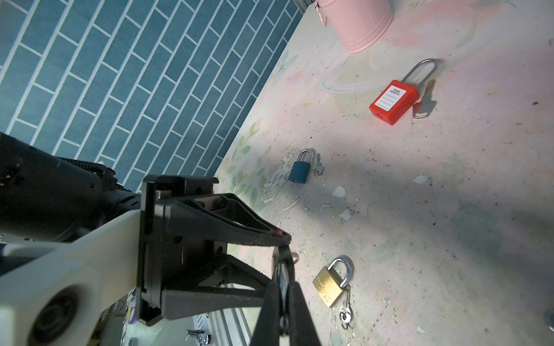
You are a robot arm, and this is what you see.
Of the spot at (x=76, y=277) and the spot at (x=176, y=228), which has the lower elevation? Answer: The spot at (x=176, y=228).
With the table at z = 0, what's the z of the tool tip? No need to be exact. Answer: Approximately 16 centimetres.
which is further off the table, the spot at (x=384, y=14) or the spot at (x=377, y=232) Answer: The spot at (x=384, y=14).
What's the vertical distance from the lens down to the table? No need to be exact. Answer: Approximately 24 centimetres.
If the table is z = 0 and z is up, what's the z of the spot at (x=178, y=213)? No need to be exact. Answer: Approximately 20 centimetres.
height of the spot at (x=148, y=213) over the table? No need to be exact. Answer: Approximately 21 centimetres.
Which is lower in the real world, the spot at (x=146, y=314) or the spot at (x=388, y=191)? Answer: The spot at (x=388, y=191).
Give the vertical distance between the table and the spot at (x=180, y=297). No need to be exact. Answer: Approximately 18 centimetres.
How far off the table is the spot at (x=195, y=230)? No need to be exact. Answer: Approximately 19 centimetres.
